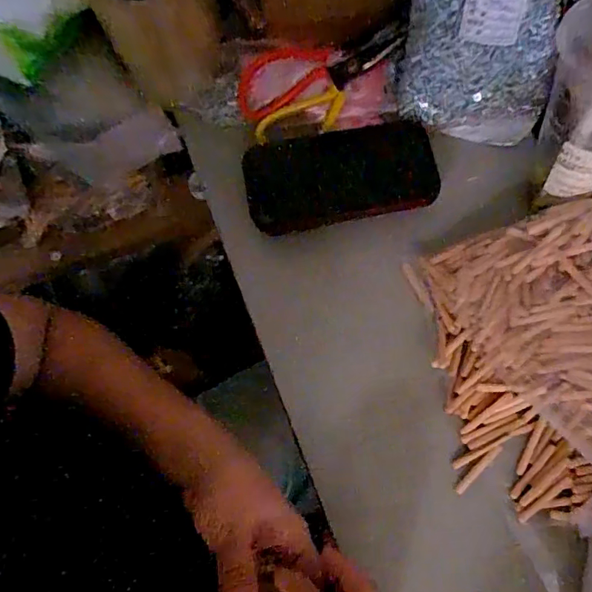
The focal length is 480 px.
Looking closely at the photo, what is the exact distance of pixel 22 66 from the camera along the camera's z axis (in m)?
0.455

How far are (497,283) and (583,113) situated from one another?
138 millimetres

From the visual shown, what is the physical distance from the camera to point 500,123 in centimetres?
45.0

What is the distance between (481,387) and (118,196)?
0.414 metres

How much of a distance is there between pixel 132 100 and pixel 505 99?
0.338 meters

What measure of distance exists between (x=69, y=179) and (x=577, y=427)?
52.0 centimetres

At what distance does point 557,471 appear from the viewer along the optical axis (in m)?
0.319

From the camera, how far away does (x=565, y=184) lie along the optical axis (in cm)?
36.4

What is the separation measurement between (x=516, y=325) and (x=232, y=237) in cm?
33.4

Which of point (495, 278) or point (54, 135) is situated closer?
point (495, 278)

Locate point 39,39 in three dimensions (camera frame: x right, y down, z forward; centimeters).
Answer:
(-19.2, -19.5, 44.0)

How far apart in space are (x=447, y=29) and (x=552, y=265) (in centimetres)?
20.1

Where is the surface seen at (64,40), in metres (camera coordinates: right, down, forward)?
(-0.177, -0.200, 0.450)

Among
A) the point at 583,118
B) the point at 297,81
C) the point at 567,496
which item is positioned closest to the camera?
the point at 567,496

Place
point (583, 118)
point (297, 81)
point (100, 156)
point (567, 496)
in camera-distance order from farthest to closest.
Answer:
1. point (100, 156)
2. point (297, 81)
3. point (583, 118)
4. point (567, 496)

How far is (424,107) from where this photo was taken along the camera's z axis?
0.438 metres

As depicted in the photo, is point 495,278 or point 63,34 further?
point 63,34

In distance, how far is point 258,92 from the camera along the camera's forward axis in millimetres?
485

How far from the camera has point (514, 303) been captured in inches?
14.20

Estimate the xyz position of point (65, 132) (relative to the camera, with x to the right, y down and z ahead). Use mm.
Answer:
(-206, -147, 514)

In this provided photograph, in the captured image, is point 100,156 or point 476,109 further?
point 100,156

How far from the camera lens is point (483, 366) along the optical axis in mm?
354

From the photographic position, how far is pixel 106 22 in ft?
1.481
